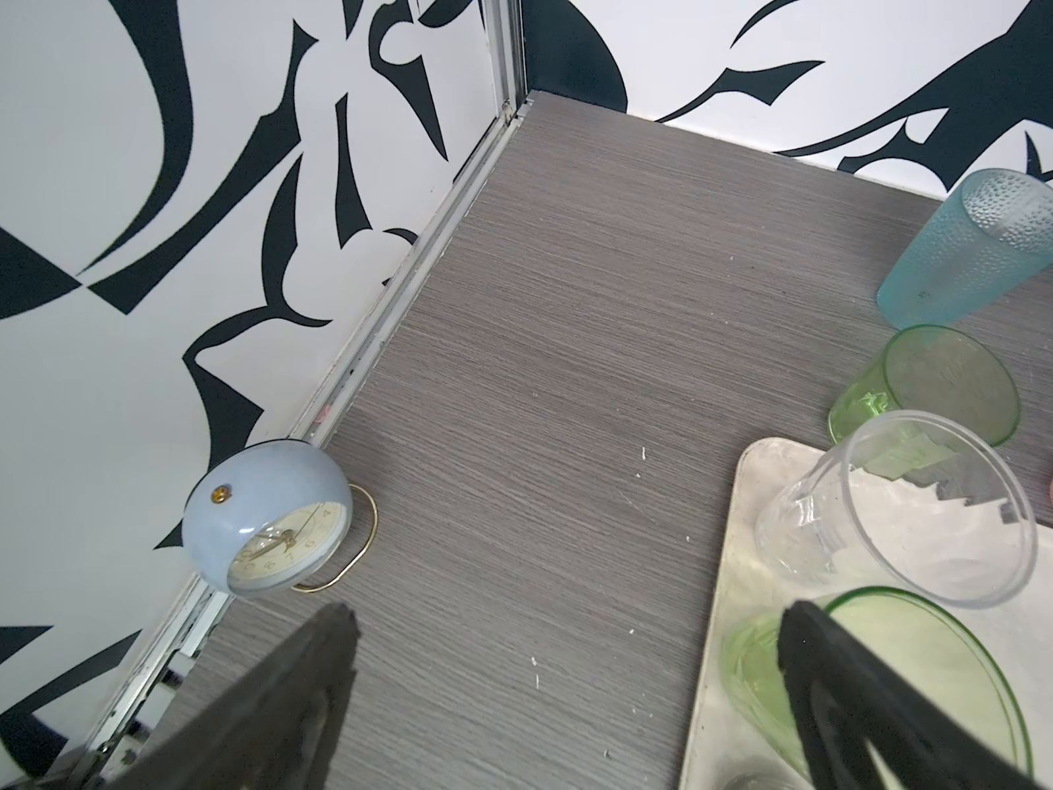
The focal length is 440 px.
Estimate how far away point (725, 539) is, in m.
0.321
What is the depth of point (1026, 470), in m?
0.350
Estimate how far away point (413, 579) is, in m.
0.318
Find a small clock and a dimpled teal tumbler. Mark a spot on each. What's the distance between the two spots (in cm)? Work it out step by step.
Small clock: pixel (265, 528), depth ≈ 24.9 cm
Dimpled teal tumbler: pixel (1019, 212), depth ≈ 33.3 cm
Difference in the image plane ≈ 55.1 cm
Depth difference = 33.3 - 24.9 = 8.4 cm
Straight-line distance = sqrt(difference in the image plane^2 + depth difference^2) = sqrt(55.1^2 + 8.4^2) = 55.7 cm
